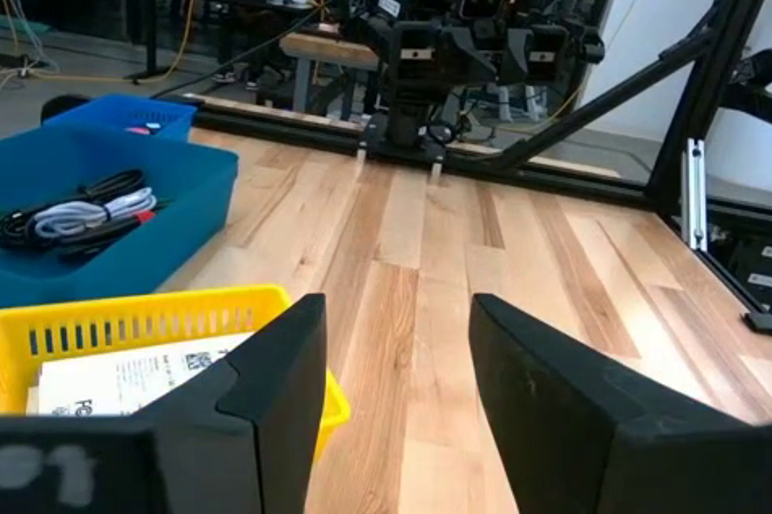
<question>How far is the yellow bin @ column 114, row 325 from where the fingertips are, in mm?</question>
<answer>221</answer>
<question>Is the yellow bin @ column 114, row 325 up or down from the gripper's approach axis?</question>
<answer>down</answer>
